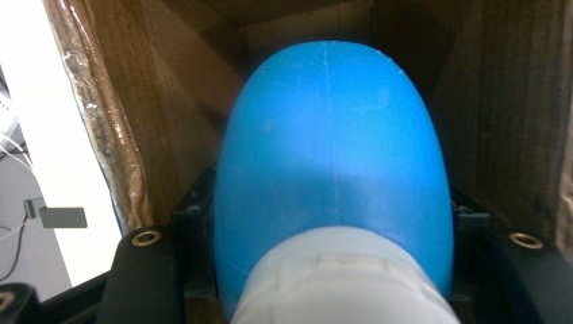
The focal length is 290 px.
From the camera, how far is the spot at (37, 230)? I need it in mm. ~1064 mm
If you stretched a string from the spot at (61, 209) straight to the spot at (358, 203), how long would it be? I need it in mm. ~318 mm
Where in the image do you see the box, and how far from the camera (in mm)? (520, 110), 71 mm
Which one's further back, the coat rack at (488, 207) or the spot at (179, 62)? Not in view
